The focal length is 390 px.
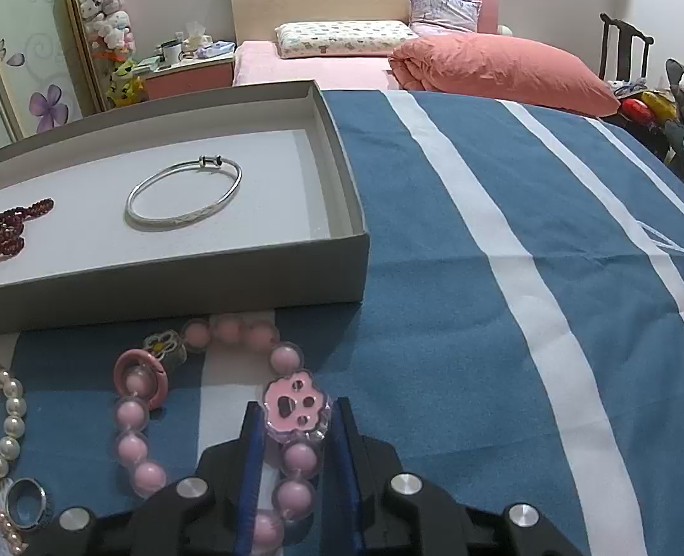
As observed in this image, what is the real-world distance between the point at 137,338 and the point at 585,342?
7.59 inches

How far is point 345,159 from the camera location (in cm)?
17.7

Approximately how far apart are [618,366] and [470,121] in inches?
9.66

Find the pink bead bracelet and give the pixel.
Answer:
(212, 413)

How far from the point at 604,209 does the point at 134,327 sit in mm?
297

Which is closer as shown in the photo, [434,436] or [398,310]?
[434,436]

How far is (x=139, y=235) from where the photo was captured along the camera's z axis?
188 mm

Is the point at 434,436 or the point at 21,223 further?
the point at 21,223

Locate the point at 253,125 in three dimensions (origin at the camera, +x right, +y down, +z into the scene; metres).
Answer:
(-0.064, -0.118, 0.278)

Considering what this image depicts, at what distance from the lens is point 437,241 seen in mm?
190

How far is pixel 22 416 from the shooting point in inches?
4.37

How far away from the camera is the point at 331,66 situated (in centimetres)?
139.5

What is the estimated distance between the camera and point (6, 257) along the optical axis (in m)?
0.179

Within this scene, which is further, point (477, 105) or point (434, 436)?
point (477, 105)

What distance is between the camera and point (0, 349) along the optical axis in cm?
13.2

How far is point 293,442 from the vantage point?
0.111 m

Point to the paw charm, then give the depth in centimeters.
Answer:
(295,403), 11.9 centimeters

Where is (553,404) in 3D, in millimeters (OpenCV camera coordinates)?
(82, 45, 128)

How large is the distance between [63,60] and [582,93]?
7.294ft
